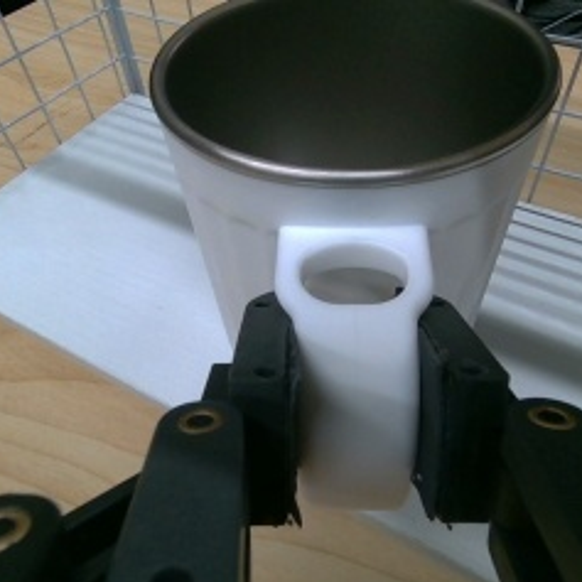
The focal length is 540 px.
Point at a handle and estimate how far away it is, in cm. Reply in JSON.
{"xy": [354, 322], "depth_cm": 8.1}
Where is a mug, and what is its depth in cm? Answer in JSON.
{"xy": [403, 178], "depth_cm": 8.0}
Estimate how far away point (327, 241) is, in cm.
8.7
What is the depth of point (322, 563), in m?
0.160
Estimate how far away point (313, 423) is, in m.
0.082
